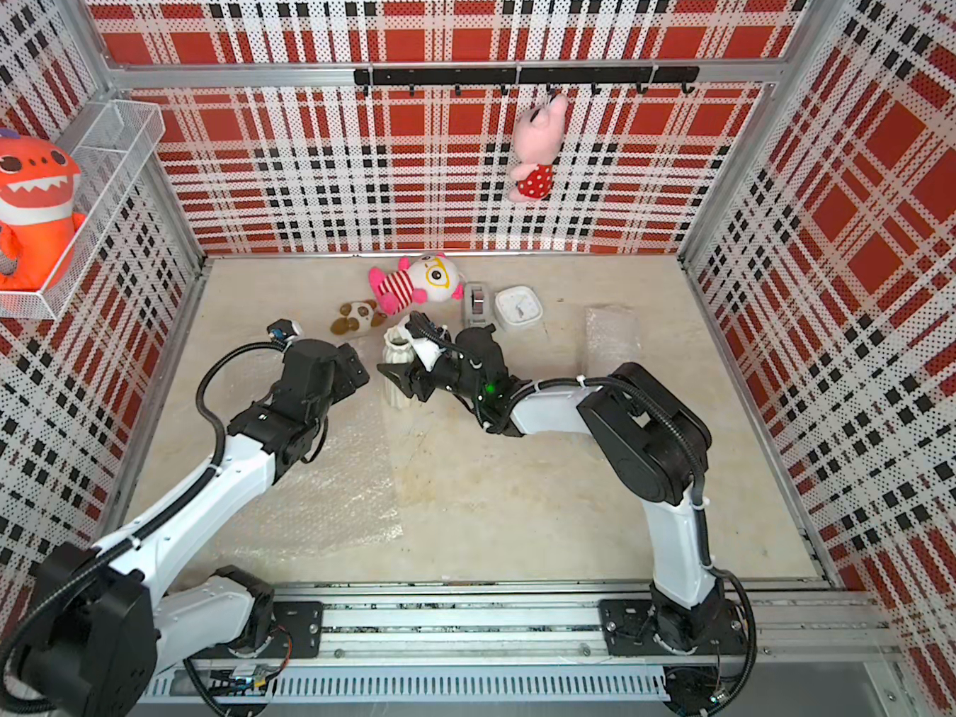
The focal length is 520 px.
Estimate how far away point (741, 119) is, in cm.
100.2
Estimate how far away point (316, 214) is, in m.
1.201
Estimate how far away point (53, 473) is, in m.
0.796
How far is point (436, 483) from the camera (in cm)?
90.0
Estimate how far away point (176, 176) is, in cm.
109.8
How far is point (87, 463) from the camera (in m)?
0.876
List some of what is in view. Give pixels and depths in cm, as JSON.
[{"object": "pink pig plush toy", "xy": [539, 133], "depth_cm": 92.6}, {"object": "grey tape dispenser", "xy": [479, 295], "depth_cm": 109.0}]
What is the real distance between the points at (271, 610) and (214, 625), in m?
0.118
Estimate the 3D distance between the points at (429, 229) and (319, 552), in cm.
74.2
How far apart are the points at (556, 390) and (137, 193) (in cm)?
90.5
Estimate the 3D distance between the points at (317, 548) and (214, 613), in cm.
25.5
